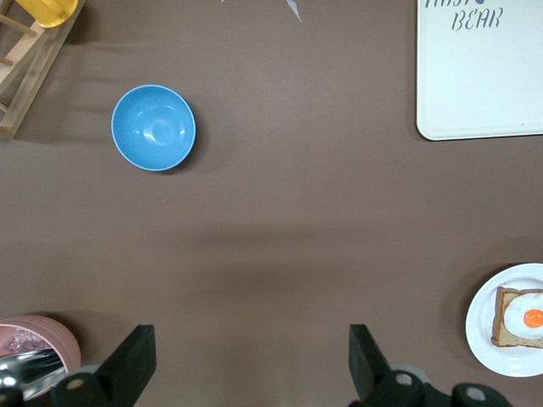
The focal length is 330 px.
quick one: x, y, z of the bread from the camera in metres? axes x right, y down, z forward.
(0.414, 0.238, 0.590)
